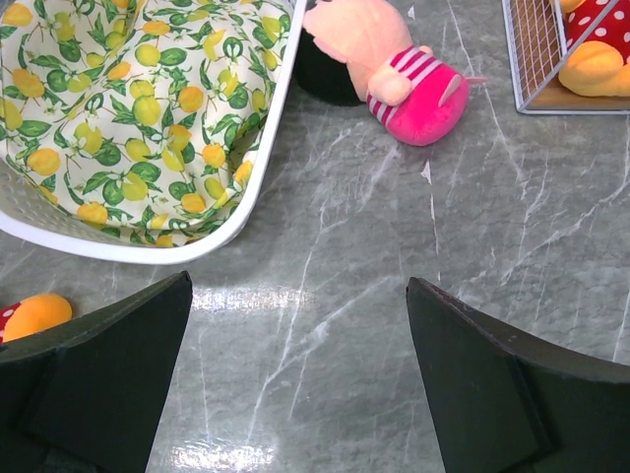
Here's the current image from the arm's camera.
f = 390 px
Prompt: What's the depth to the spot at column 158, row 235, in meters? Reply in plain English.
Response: Relative to the camera, the spot at column 158, row 235 sits at a depth of 0.351 m.

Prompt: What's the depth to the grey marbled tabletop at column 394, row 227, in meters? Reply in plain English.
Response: Relative to the camera, the grey marbled tabletop at column 394, row 227 sits at a depth of 0.376 m.

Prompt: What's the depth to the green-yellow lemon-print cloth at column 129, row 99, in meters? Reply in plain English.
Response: Relative to the camera, the green-yellow lemon-print cloth at column 129, row 99 sits at a depth of 0.311 m.

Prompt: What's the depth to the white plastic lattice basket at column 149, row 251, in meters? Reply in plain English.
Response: Relative to the camera, the white plastic lattice basket at column 149, row 251 sits at a depth of 0.286 m.

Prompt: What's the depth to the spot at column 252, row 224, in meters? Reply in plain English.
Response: Relative to the camera, the spot at column 252, row 224 sits at a depth of 0.380 m.

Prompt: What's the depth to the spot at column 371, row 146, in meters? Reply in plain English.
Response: Relative to the camera, the spot at column 371, row 146 sits at a depth of 0.397 m.

